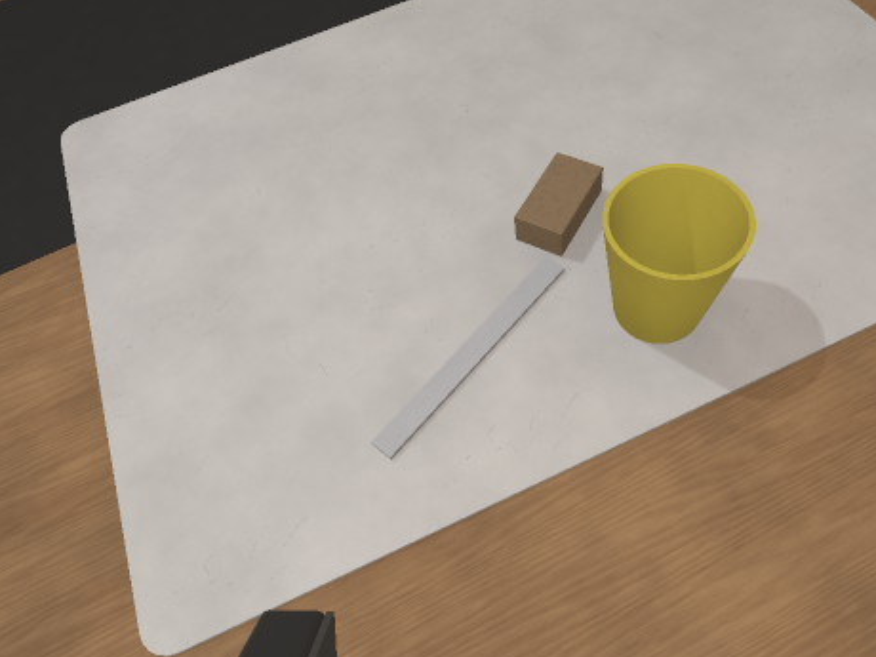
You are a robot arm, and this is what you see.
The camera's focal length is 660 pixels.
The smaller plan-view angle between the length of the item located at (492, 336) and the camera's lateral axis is 48 deg.
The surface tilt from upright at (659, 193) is 8 deg.
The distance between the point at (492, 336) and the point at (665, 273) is 112 mm.
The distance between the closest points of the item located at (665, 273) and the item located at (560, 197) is 38 mm.
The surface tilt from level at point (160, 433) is 0 deg.
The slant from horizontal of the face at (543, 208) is 0 deg.
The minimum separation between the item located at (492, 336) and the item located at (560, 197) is 6 mm.
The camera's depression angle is 58 deg.
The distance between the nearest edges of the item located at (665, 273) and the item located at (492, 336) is 34 mm.
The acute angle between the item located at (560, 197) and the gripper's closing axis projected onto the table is 62 deg.
